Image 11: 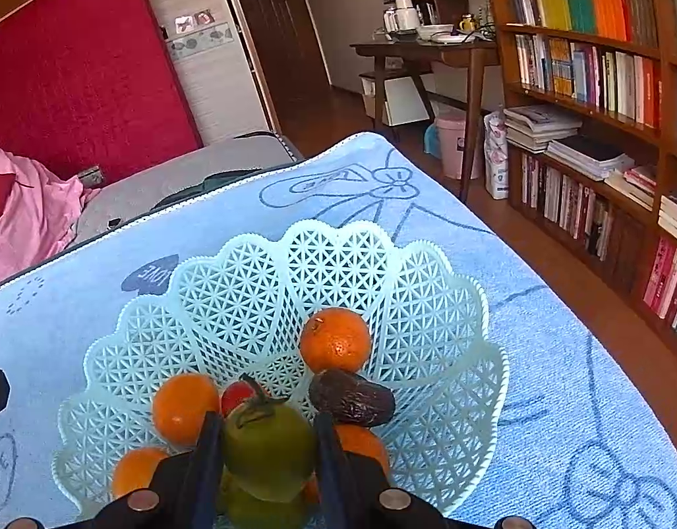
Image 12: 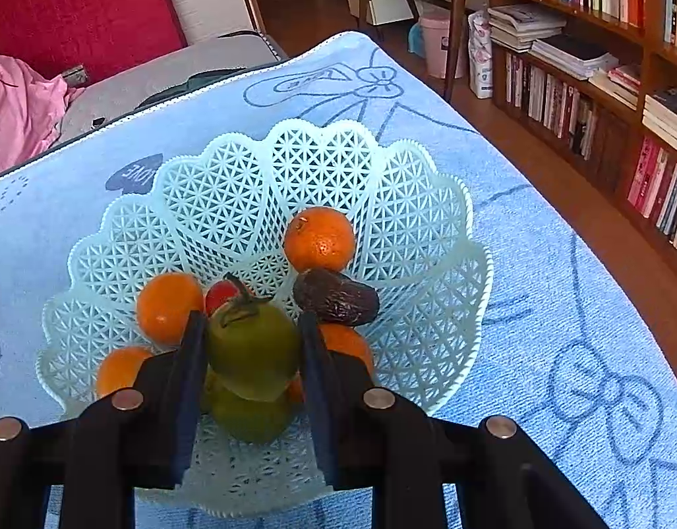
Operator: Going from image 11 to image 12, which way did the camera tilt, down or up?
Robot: Down
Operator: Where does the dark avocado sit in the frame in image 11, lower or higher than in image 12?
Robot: Lower
